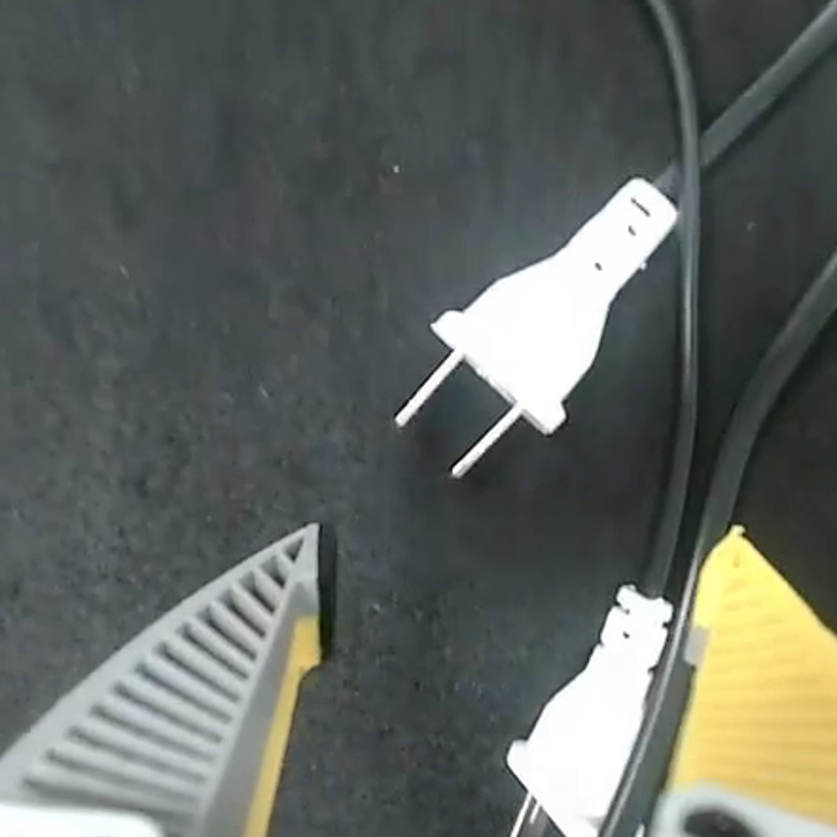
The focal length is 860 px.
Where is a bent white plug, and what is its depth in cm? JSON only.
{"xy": [569, 765], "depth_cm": 13.7}
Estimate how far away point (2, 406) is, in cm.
14.6
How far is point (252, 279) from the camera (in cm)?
13.9
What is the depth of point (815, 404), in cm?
13.8
